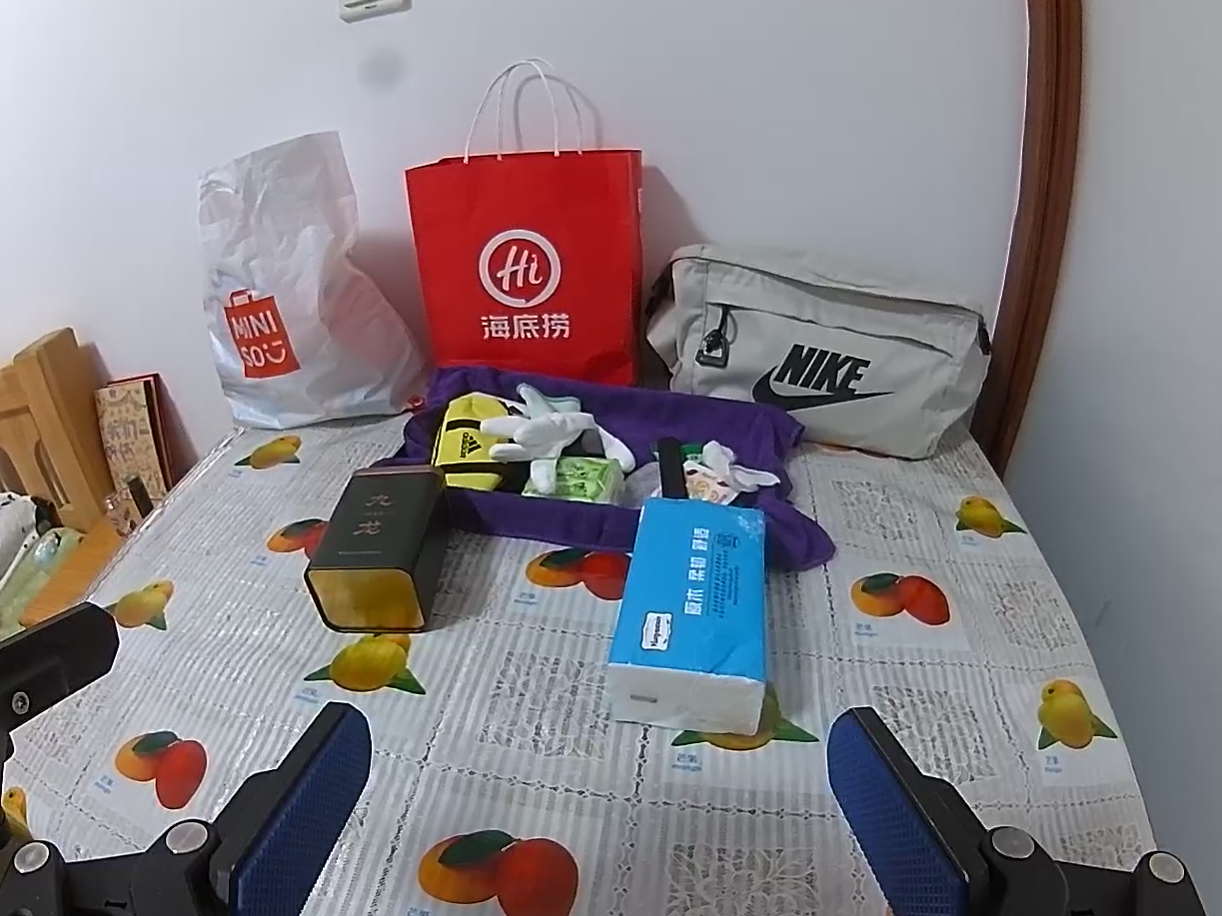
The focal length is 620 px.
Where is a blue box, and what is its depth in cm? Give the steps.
Pixel: (689, 627)
Edge pixels: (620, 610), (764, 621)
Apparent size = √((764 - 620)² + (621 - 610)²) = 144 px
True size ≈ 8.5 cm
Depth = focal length · true size / apparent size = 620 · 8.5 / 144 = 36.6 cm
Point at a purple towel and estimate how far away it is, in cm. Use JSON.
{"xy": [756, 434], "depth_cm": 57.5}
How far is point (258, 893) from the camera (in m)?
0.06
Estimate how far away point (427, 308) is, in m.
0.62
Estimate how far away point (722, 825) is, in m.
0.30
